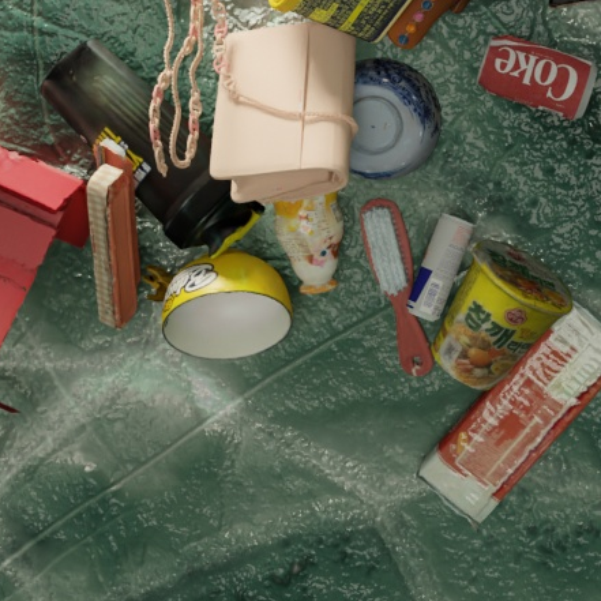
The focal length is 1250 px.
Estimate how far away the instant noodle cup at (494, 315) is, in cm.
110.7
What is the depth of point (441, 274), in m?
1.106
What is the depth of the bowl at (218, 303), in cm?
113.4
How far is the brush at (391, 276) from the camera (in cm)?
114.3
